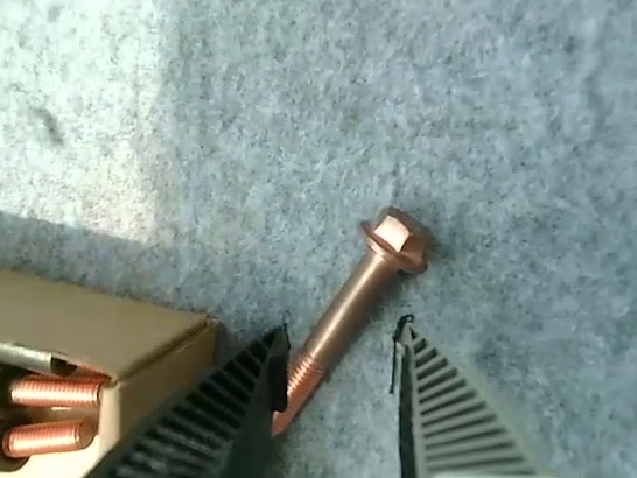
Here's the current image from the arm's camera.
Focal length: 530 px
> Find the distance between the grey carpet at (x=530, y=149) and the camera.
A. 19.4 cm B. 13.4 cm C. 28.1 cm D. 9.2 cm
B.
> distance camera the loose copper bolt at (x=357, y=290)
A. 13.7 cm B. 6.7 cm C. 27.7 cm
A.
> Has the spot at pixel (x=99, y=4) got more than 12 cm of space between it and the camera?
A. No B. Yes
B.
